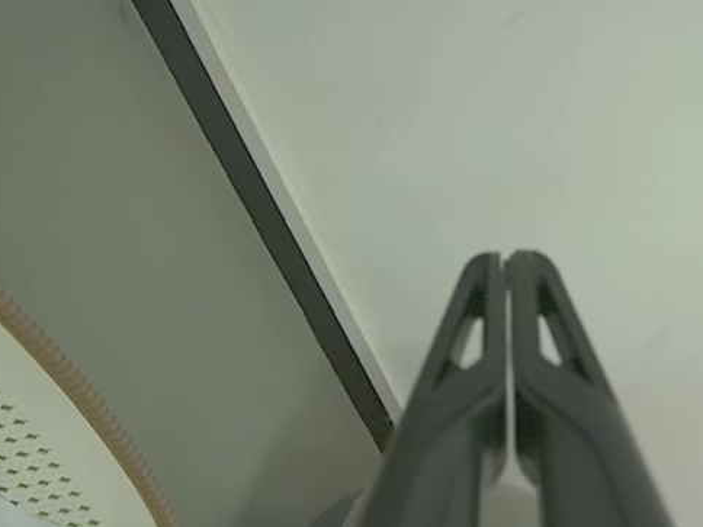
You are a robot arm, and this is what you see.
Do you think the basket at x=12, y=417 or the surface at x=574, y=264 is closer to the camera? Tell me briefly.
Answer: Closer: the basket at x=12, y=417
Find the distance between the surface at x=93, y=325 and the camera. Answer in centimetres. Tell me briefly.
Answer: It's about 67.4cm away.
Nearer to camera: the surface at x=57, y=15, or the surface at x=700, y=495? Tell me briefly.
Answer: It looks like the surface at x=57, y=15 is nearer.
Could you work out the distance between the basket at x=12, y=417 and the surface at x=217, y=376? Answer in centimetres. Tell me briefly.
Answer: Looks like 33.3cm.
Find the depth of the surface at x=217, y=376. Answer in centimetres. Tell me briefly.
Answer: About 80.2cm from the camera.
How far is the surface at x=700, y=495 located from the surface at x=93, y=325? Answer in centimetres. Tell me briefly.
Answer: That's roughly 80.8cm.
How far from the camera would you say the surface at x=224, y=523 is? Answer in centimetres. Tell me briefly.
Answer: Looks like 77.8cm.
